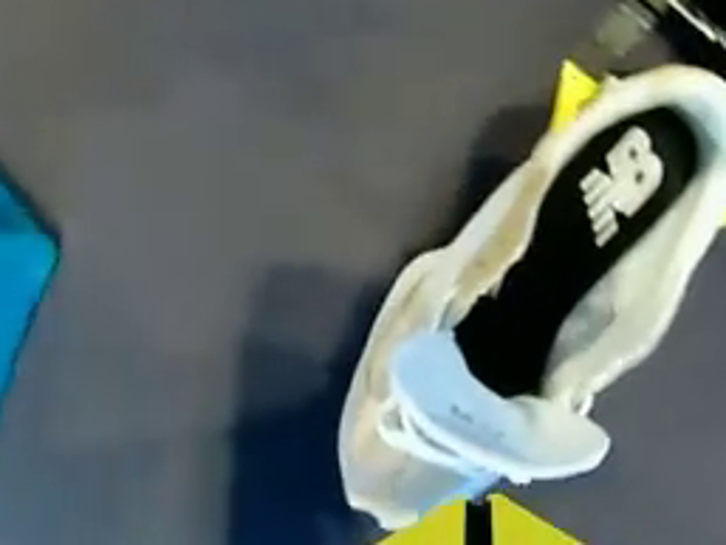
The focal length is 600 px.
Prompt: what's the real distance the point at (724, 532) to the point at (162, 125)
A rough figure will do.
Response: My estimate is 0.46 m.

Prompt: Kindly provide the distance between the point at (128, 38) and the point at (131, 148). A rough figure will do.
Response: Best guess: 0.08 m.

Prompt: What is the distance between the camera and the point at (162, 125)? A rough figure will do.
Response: It's about 0.37 m away.

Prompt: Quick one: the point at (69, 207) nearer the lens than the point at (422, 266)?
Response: No.

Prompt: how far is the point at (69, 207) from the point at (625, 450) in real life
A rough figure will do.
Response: Somewhere around 0.41 m.

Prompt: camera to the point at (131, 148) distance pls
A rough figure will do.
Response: 0.38 m.

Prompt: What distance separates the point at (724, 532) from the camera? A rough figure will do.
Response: It's about 0.32 m away.

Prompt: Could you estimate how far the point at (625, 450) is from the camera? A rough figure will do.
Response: Approximately 0.33 m.

